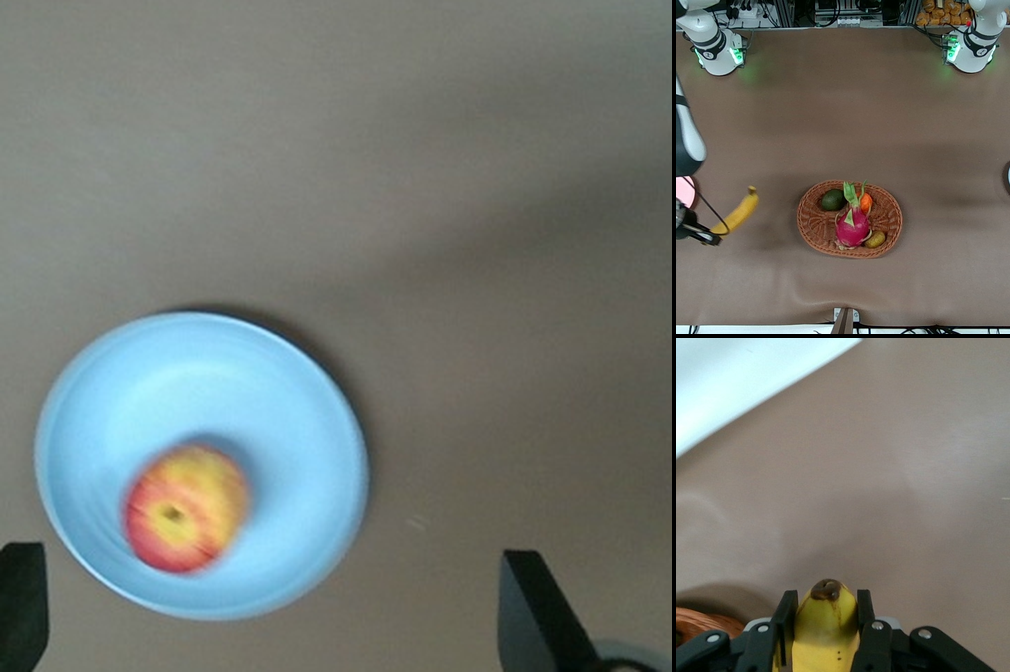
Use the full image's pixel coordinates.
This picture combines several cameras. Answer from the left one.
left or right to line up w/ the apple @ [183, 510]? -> Easy: left.
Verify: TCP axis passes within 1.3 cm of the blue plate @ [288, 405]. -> No
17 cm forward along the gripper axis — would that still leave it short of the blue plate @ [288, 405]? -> Yes
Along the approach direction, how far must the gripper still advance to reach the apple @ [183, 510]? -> 10.4 in forward.
